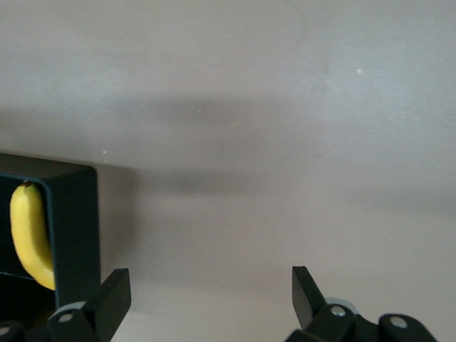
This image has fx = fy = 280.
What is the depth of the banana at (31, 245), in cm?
43.4
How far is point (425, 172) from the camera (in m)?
0.327
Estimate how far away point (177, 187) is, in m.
0.388
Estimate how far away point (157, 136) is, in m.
0.375
